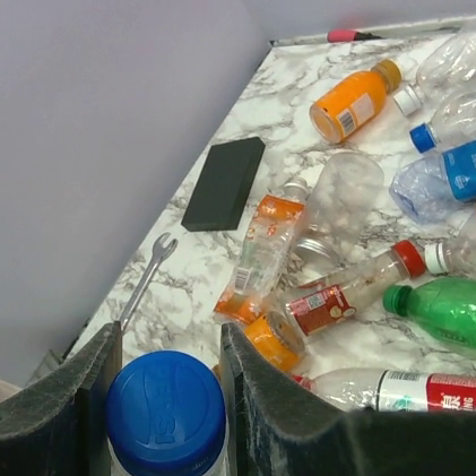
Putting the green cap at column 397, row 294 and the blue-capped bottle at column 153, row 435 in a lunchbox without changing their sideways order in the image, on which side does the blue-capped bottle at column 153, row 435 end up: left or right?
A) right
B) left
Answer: B
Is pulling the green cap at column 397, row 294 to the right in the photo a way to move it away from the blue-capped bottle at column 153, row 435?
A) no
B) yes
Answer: B
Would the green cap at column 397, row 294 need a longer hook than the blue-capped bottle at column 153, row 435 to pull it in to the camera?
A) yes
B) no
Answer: A
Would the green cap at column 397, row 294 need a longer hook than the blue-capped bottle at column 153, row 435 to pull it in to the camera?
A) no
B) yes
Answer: B
